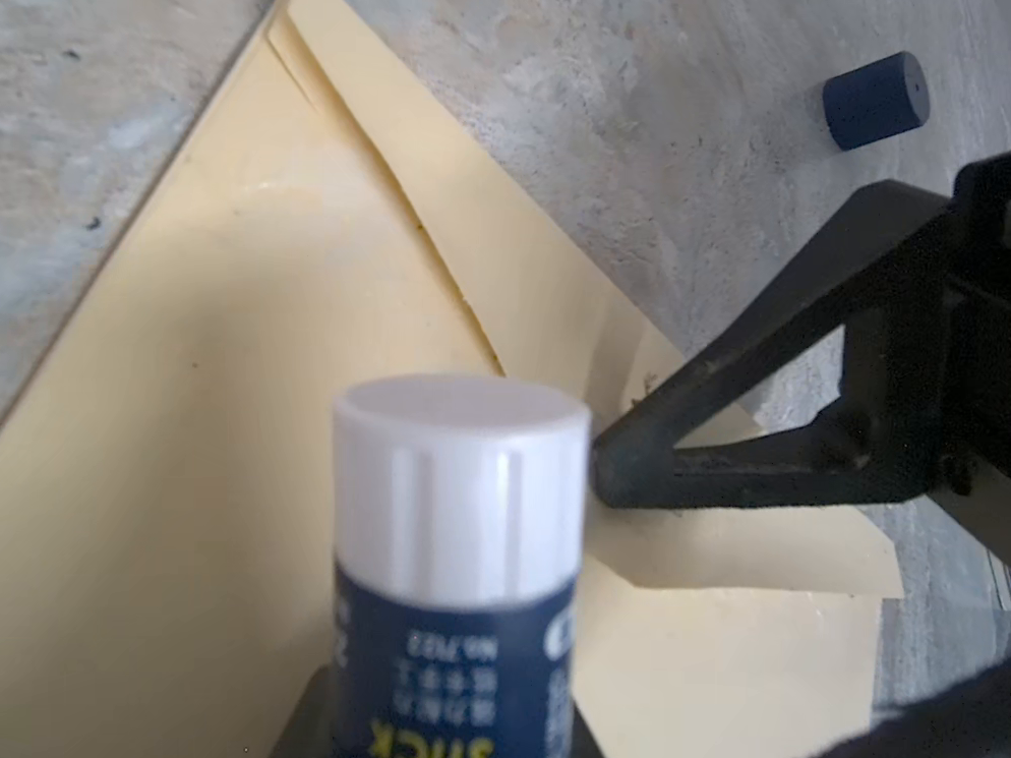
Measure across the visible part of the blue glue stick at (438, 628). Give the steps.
Real span ≈ 2.2 cm
Edge pixels: (337, 628), (573, 630)
Span in pixels = √((573 - 337)² + (630 - 628)²) = 236 px
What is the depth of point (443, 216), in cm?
12.4
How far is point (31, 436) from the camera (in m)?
0.081
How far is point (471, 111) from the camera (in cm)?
13.6
